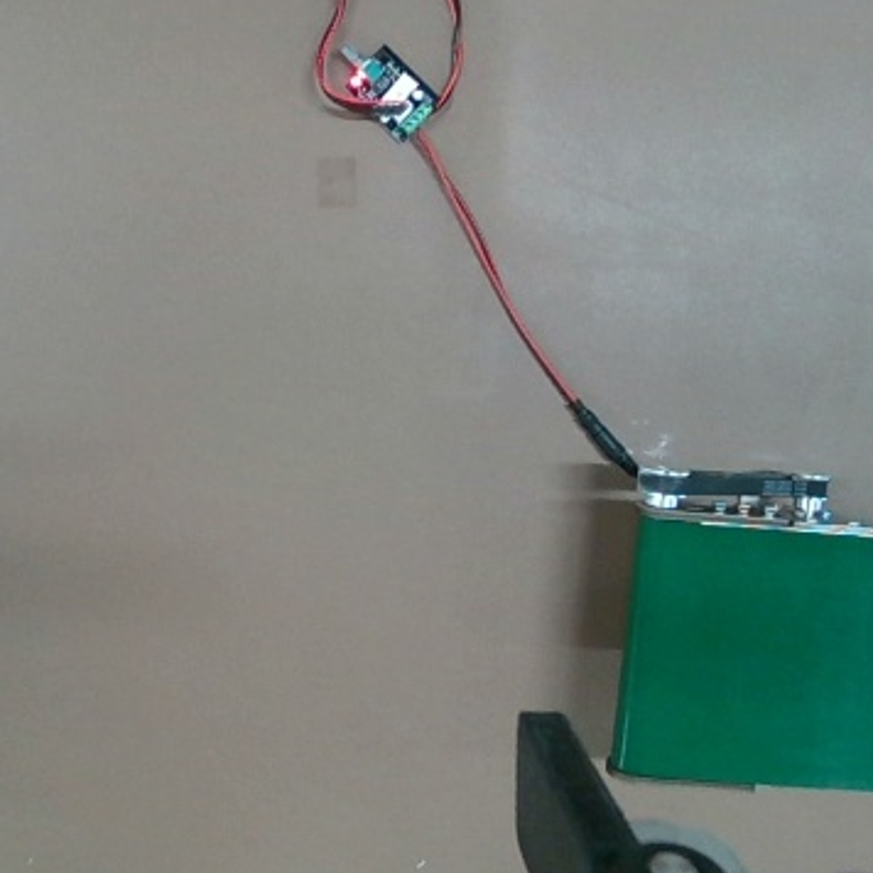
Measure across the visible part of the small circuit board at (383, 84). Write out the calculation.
True size ≈ 6.6 cm
Edge pixels: (346, 47), (423, 124)
Apparent size = √((423 - 346)² + (124 - 47)²) = 109 px
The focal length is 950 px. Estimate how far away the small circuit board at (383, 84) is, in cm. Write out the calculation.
Distance from the camera = focal length · true size / apparent size = 950 · 6.6 / 109 = 57.5 cm
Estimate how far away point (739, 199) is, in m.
0.584
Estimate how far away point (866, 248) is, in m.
0.587
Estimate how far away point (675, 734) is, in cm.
53.6
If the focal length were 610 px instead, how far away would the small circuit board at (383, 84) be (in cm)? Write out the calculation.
Distance from the camera = focal length · true size / apparent size = 610 · 6.6 / 109 = 36.9 cm
